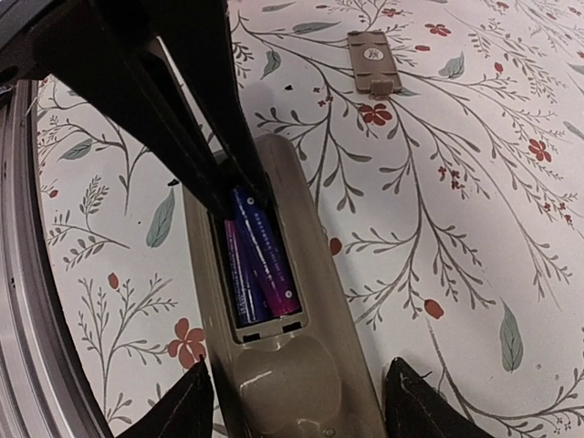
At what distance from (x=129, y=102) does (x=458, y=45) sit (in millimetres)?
188

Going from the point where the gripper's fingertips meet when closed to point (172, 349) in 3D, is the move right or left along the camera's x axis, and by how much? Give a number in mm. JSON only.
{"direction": "left", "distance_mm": 50}

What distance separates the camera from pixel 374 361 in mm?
98

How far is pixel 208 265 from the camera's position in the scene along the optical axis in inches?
3.95

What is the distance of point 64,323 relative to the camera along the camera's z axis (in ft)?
0.409

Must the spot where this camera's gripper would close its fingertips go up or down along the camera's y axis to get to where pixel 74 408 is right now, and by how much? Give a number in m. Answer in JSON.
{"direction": "down", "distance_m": 0.041}

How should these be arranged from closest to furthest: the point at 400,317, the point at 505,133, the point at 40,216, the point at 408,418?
the point at 408,418 → the point at 400,317 → the point at 505,133 → the point at 40,216

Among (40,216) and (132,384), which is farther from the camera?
(40,216)

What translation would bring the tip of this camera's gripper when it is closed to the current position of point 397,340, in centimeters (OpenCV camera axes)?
(3.5, -0.9, 0.6)

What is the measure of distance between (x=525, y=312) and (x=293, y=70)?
6.46 inches

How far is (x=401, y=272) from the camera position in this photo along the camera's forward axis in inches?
4.31

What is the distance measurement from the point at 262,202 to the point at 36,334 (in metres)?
0.148

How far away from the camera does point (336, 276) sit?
96mm

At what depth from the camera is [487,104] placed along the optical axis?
0.135 meters

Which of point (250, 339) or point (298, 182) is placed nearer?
point (250, 339)

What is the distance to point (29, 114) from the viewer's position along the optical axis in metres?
0.211

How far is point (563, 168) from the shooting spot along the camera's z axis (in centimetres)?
11.4

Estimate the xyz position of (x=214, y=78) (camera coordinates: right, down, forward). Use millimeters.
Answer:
(-19, -34, 70)

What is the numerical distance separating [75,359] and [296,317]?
12.0cm

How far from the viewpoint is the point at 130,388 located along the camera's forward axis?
0.105 m

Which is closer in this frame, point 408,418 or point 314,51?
point 408,418

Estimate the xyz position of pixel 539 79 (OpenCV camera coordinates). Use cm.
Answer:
(15.2, -8.5, 13.8)

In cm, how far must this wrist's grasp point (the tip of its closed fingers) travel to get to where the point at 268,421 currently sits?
2.0

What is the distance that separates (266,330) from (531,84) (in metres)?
0.195

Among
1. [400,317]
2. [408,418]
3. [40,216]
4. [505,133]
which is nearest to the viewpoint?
[408,418]

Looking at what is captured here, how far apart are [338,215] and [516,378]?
97 mm

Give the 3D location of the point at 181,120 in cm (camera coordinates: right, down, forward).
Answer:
(-3.1, -2.7, 8.0)
